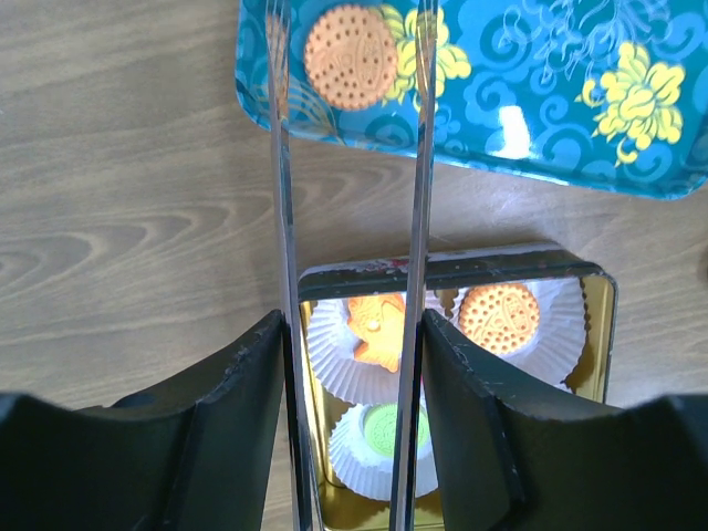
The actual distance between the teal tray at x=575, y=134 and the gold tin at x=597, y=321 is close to 106mm.
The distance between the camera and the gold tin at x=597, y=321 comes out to 239mm.
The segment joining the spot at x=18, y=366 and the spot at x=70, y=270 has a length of 81mm.
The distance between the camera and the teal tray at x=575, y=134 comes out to 242mm.
